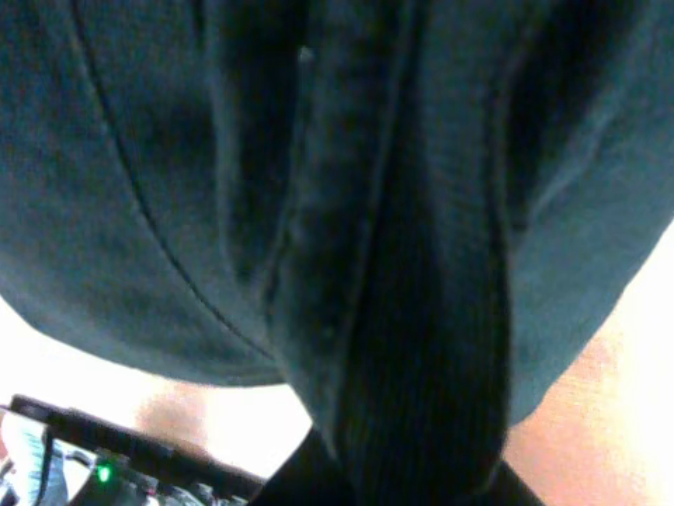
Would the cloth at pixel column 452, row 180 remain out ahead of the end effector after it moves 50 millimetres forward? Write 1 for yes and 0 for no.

0

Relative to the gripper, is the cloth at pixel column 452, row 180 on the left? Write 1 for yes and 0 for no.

0

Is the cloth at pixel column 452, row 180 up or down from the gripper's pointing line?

up

